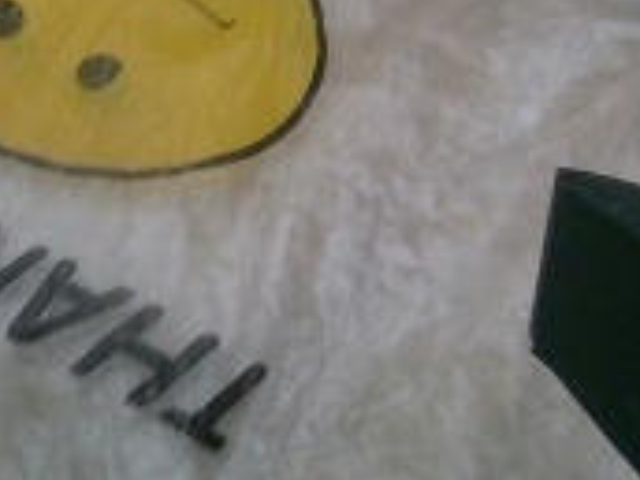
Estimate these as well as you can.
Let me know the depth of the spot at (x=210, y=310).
132 millimeters
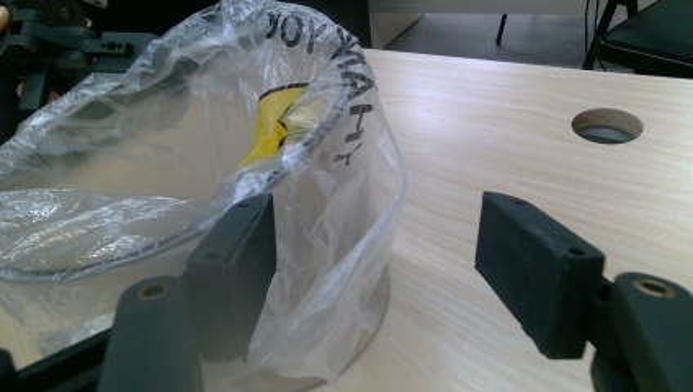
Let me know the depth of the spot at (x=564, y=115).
322 millimeters
